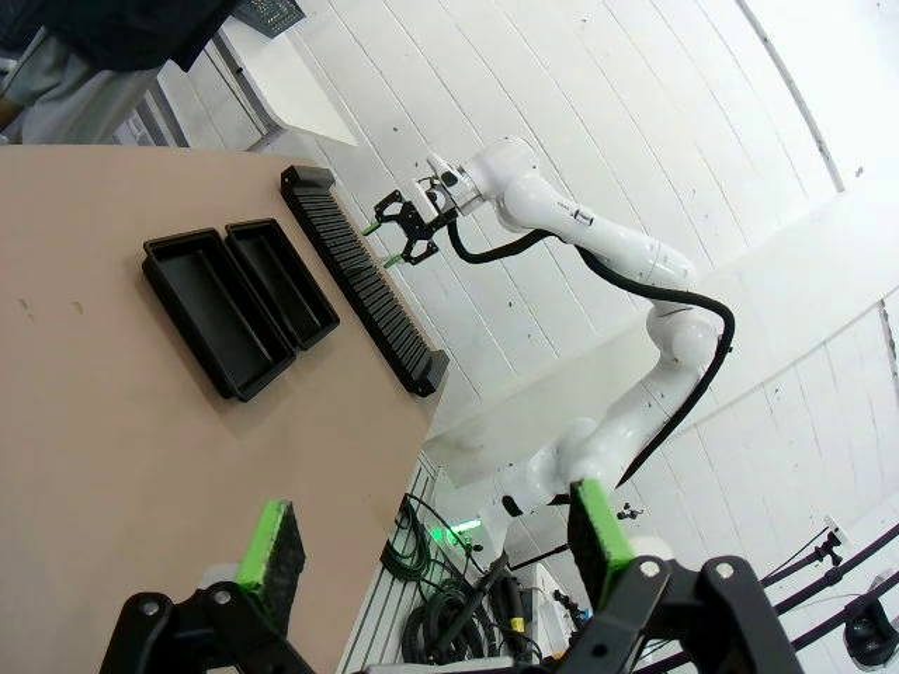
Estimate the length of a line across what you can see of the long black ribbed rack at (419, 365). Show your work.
Actual span ≈ 47.5 cm
Edges: (294, 165), (436, 390)
Span in the image = √((436 − 294)² + (390 − 165)²) = 266 px
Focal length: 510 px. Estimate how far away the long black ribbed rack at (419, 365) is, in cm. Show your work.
Depth = focal length × actual span ÷ span in the image = 510 × 47.5 ÷ 266 = 91.1 cm
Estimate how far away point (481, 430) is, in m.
2.11
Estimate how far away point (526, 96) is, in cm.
181.1
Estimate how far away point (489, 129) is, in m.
1.87
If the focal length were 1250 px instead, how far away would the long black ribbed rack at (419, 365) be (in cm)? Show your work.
Depth = focal length × actual span ÷ span in the image = 1250 × 47.5 ÷ 266 = 223.2 cm
